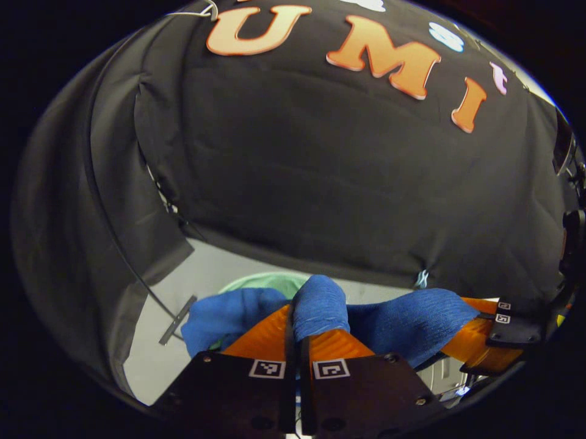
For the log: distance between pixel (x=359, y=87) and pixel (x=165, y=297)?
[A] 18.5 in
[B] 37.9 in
[B] 37.9 in
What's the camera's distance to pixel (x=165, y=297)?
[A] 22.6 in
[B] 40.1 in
[A] 22.6 in
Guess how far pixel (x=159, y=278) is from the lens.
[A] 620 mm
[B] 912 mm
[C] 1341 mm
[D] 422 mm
[A] 620 mm
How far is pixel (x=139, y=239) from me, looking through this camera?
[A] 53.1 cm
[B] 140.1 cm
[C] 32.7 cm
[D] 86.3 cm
[A] 53.1 cm
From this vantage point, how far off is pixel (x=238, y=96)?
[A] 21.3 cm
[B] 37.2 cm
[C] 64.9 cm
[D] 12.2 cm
[B] 37.2 cm
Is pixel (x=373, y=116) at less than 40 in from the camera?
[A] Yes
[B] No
[A] Yes
